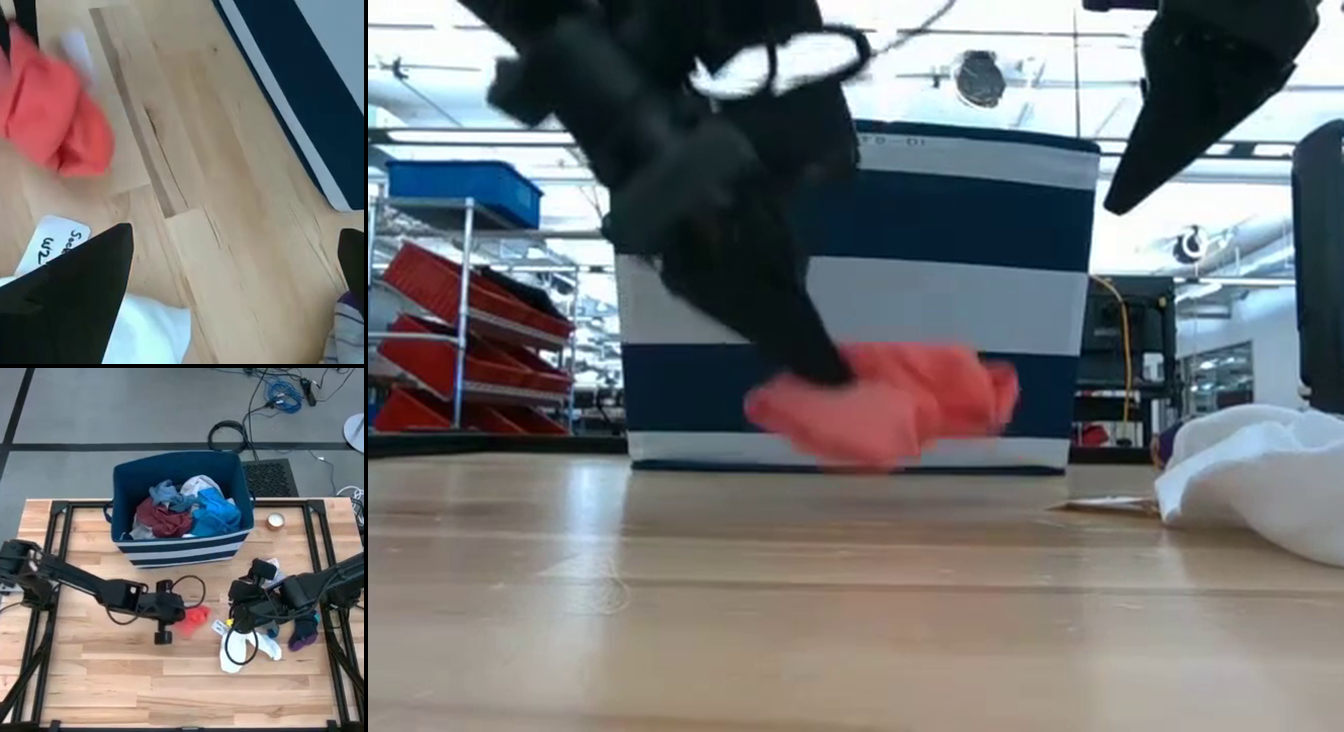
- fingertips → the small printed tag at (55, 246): 0.17 meters.
